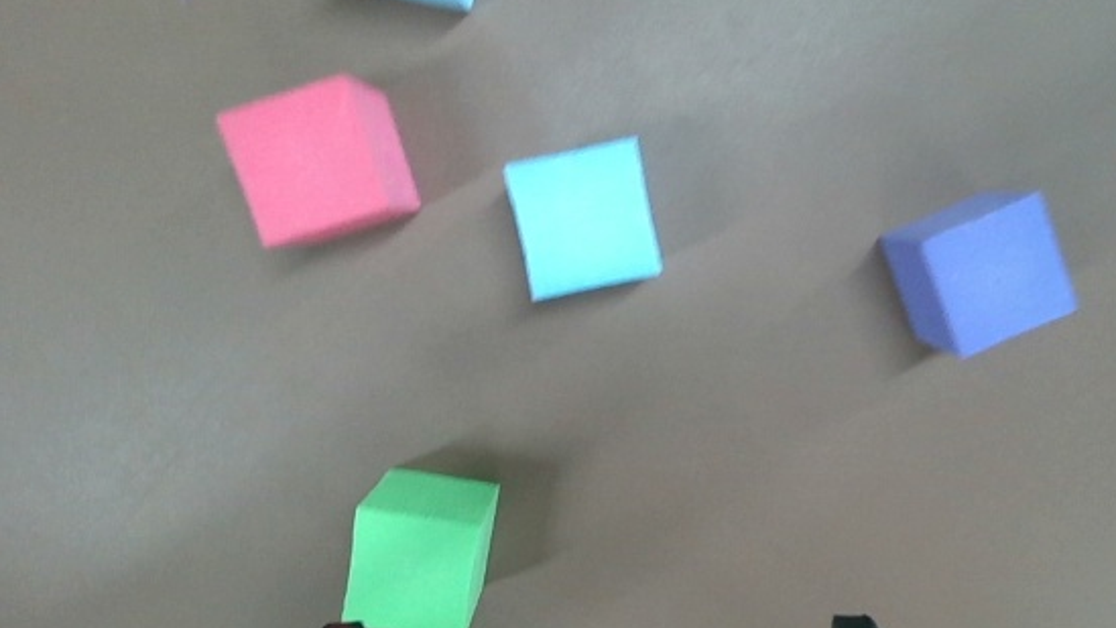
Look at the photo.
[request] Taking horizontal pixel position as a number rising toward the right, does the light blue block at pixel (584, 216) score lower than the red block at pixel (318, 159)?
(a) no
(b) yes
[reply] a
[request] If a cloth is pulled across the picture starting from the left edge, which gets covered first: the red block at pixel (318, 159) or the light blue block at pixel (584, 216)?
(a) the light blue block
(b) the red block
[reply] b
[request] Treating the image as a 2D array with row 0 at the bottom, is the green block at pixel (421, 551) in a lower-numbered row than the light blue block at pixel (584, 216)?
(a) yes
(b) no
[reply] a
